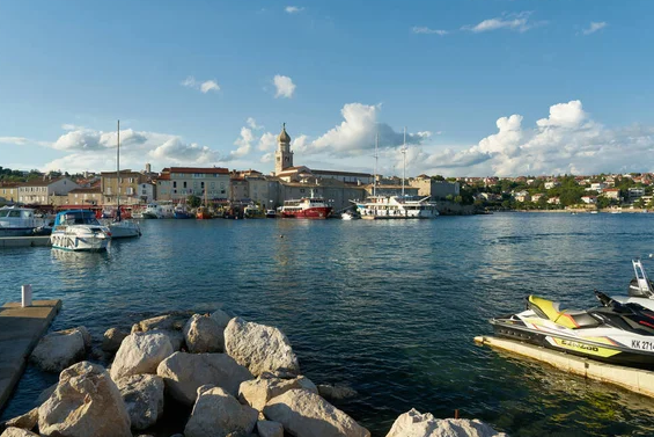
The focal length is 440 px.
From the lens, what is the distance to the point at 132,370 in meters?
7.80

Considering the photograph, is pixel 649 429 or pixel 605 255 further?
pixel 605 255

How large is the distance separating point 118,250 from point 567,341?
107 feet

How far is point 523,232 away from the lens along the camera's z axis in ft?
181

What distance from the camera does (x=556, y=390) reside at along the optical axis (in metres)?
8.52

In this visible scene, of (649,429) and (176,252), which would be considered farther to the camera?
(176,252)

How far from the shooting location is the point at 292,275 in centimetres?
2220

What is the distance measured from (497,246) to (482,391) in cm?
3063

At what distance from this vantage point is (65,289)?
738 inches

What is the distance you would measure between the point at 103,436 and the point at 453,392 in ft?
19.7

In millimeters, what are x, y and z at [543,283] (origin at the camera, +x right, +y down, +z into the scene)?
(9671, 2906, 19667)

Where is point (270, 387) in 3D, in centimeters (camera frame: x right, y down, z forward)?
(-89, 265, 689)

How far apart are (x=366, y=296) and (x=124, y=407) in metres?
11.9

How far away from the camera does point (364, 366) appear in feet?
31.7

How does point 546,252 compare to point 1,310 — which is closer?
point 1,310

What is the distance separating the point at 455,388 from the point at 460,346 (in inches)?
101

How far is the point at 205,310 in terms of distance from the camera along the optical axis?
49.3 feet

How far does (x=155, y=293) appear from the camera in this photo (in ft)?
58.9

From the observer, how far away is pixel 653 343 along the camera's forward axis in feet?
28.5

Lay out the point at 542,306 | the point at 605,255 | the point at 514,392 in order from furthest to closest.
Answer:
the point at 605,255 → the point at 542,306 → the point at 514,392

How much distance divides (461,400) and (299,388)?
3.22 m

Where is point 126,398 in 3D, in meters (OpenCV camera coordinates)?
(-3.04, 2.73, 6.72)

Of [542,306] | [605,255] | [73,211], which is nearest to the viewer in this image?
[542,306]
